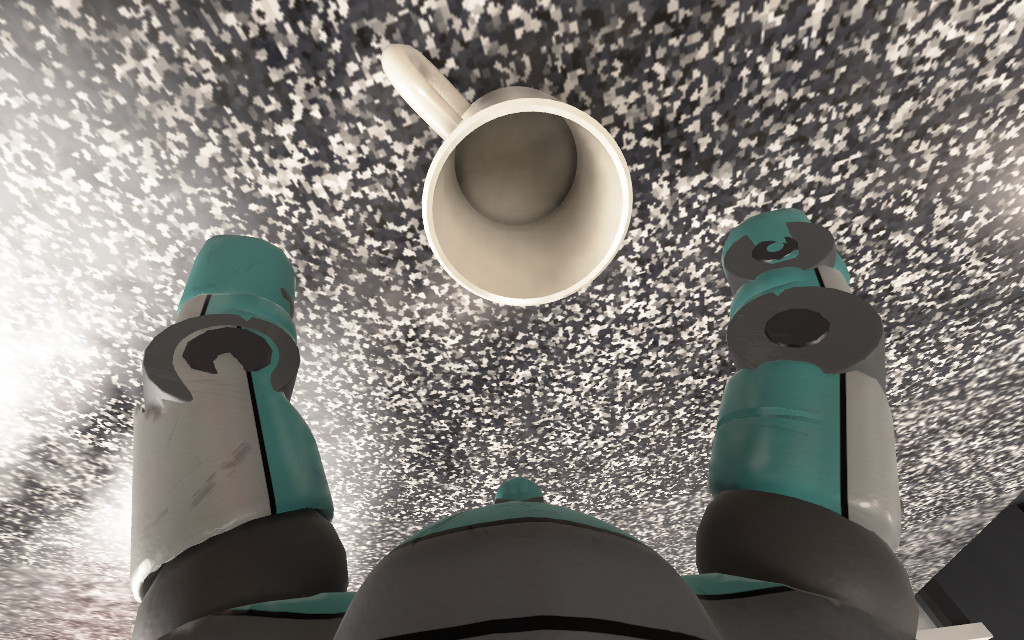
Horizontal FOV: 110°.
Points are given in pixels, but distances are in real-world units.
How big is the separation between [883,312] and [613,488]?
1.063 ft

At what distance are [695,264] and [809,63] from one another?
4.97 inches

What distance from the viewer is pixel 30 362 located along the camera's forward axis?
298mm

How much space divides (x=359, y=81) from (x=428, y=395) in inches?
9.76

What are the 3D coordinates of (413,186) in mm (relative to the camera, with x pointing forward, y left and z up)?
(230, 62, 84)

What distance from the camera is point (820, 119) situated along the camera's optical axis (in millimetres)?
219

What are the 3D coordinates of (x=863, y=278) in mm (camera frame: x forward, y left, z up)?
(288, -278, 33)

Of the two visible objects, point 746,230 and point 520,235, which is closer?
point 746,230

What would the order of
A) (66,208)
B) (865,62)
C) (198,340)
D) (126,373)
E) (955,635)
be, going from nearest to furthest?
(198,340) → (865,62) → (66,208) → (126,373) → (955,635)

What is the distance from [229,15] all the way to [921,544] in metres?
1.069

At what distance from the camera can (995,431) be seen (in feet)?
1.387

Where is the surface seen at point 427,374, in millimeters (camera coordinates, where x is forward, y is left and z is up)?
(327, 76, -49)

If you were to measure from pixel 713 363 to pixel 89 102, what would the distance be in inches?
18.27

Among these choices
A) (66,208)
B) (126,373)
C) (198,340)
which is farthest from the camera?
(126,373)

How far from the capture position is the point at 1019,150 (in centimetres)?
23.5

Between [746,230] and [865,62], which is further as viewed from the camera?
[865,62]

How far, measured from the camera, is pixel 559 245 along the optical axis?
20.3 centimetres

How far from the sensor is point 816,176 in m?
0.239

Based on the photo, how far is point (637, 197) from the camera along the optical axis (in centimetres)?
24.1

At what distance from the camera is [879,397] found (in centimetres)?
5.5

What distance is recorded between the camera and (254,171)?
8.69 inches

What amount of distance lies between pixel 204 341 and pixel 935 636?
232.9 cm

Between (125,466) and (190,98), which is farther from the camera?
(125,466)
